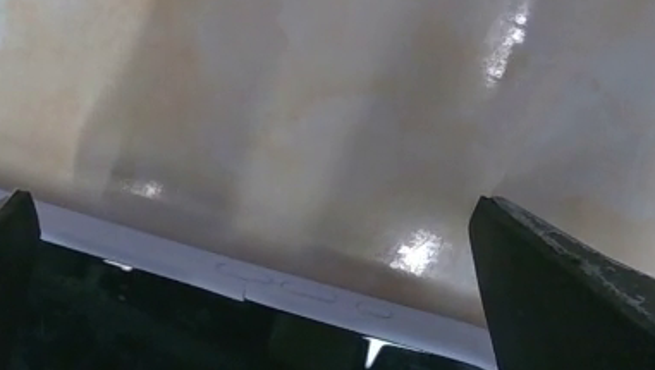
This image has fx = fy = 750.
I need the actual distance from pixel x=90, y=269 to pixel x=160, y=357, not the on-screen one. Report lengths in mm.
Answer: 26
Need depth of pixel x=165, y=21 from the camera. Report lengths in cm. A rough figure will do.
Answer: 15
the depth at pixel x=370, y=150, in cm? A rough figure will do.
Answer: 15
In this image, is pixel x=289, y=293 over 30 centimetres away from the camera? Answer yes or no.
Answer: No.
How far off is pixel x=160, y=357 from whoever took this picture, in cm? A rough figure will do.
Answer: 17
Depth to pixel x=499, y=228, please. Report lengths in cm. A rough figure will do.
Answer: 14
